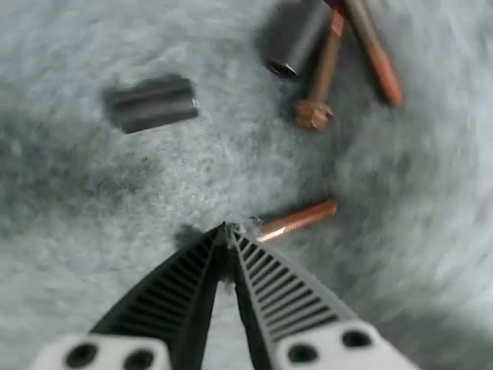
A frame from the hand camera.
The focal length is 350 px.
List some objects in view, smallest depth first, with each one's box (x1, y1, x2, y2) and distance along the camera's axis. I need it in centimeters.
black metal cylinder: [105, 76, 198, 133]; 15.1 cm
black metal cylinder: [264, 0, 330, 76]; 15.7 cm
copper bolt: [293, 7, 344, 130]; 15.9 cm
copper bolt: [343, 0, 403, 105]; 16.1 cm
copper bolt: [257, 200, 337, 242]; 17.1 cm

